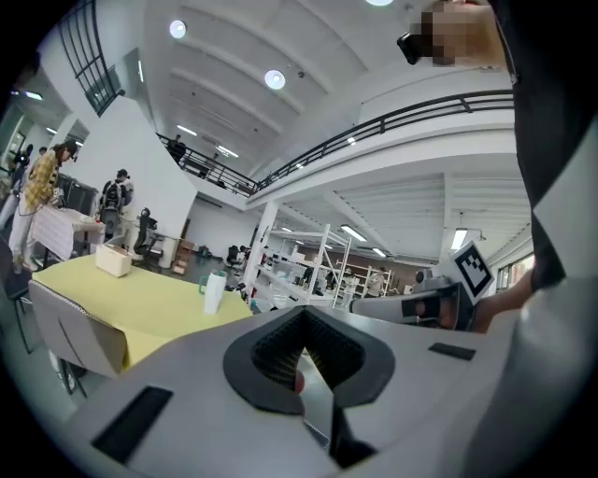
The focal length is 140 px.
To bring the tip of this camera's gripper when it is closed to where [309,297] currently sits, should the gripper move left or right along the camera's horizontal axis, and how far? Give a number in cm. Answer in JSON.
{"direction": "right", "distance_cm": 9.5}

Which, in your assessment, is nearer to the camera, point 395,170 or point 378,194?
point 395,170

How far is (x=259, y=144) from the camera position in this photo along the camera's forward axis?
666.3cm

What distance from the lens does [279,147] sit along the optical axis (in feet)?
17.45

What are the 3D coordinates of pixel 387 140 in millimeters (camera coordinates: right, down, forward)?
(988, -1096, 1304)

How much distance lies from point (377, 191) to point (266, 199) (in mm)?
2826

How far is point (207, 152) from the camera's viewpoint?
6.73m

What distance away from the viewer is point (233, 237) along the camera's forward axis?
635.5 cm

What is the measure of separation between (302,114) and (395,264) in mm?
7409

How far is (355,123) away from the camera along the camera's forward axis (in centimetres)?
410.0

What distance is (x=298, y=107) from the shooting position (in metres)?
4.31

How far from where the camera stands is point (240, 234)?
258.75 inches

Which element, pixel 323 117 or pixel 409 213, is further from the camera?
pixel 323 117

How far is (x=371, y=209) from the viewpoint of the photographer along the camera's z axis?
116.32 inches

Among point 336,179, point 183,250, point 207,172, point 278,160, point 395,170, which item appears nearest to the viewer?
point 395,170

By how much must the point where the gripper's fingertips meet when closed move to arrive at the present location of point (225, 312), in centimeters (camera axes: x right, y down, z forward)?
(-46.0, 40.7, 61.1)

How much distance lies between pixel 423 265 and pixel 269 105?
29.414 feet

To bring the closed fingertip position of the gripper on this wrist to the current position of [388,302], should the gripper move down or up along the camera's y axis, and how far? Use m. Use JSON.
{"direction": "down", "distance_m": 0.022}

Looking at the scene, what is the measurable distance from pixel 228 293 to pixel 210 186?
491.1 centimetres

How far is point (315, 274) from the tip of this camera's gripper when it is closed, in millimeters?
1699

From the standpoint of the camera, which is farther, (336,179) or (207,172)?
(207,172)

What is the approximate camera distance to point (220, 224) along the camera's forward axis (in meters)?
5.92

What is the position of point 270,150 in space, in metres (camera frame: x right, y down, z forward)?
(-1.499, -4.071, 6.130)

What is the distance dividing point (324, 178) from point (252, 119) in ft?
19.16

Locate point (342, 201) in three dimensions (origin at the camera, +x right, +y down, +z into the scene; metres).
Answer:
(0.872, -0.730, 2.918)

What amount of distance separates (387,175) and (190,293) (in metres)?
2.20

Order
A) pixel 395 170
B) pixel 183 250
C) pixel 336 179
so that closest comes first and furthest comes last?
pixel 395 170, pixel 336 179, pixel 183 250
